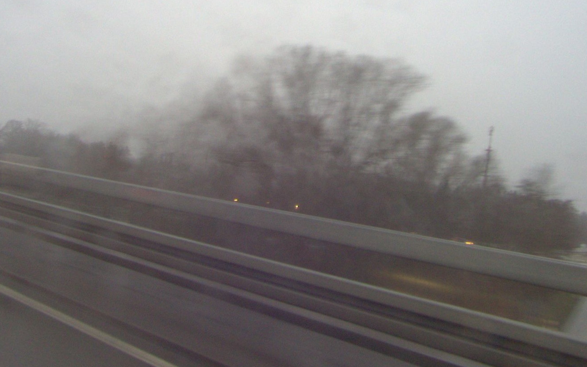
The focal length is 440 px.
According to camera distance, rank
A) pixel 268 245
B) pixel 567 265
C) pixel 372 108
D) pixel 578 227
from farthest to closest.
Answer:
pixel 578 227 > pixel 372 108 > pixel 268 245 > pixel 567 265

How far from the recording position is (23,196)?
5921 millimetres

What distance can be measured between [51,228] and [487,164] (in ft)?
204

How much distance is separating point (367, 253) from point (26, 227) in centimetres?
489

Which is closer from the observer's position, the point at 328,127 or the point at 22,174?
the point at 22,174

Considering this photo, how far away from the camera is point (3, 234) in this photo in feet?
19.0

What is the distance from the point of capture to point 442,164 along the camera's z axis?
157ft

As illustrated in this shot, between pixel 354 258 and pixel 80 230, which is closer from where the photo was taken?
pixel 354 258

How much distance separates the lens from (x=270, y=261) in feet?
75.2

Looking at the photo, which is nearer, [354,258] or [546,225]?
[354,258]

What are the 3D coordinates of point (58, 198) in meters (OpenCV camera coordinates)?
(-3.38, 0.20, 6.11)

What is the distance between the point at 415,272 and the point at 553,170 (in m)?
50.0

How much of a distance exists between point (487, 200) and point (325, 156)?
2619 cm

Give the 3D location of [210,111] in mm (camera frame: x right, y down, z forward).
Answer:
(-2977, -2508, 15698)

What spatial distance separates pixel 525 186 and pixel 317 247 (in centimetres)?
5097

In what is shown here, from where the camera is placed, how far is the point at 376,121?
118ft

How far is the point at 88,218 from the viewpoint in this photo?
5.00 m

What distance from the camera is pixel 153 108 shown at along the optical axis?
16.6 meters

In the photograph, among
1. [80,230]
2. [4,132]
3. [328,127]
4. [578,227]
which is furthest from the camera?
[578,227]

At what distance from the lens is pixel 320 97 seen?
98.8 ft

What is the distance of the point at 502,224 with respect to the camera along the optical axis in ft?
145

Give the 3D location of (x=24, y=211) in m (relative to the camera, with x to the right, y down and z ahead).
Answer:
(-3.78, 0.39, 5.93)

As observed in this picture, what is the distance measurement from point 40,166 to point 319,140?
1458 cm
